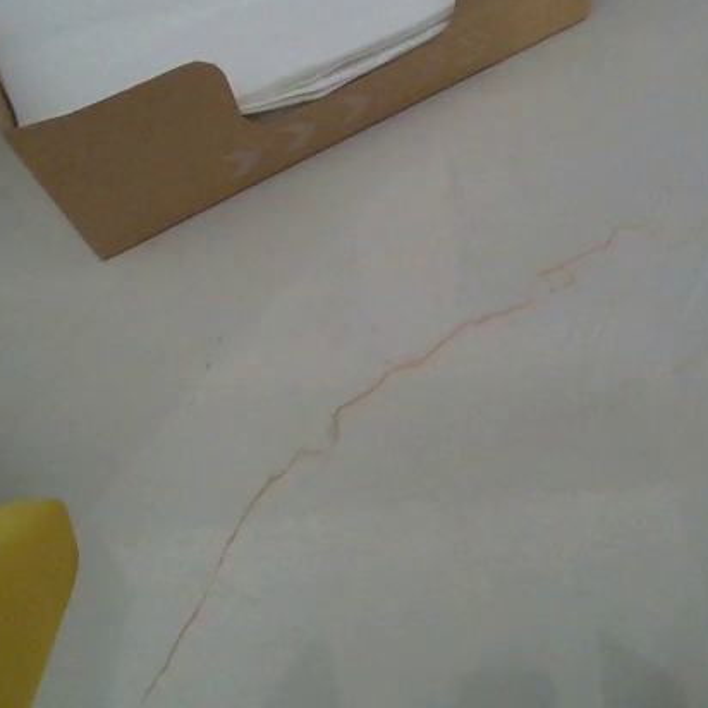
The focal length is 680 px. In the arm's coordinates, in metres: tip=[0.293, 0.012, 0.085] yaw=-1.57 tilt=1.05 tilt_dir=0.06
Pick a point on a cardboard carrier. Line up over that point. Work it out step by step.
Cardboard carrier: pixel (167, 148)
Spot straight below the gripper: (437, 617)
Error right in the picture ≈ -0.076 m
Error up in the picture ≈ 0.124 m
Picture right, in the arm's axes = (cos(yaw), sin(yaw)) = (cos(-1.57), sin(-1.57)) = (0.001, -1.000)
Picture up, in the arm's axes = (-sin(yaw), cos(yaw)) = (1.000, 0.001)
Move = error right × picture right + error up × picture up = -0.076 × (0.001, -1.000) + 0.124 × (1.000, 0.001) = (0.124, 0.076) m
Goal = tip + move = (0.293, 0.012) + (0.124, 0.076) = (0.417, 0.088) m
Length of the move = √(0.124² + 0.076²) = 0.145 m
Lined up already (within 0.02 m)? 0.145 ≥ 0.02, so no
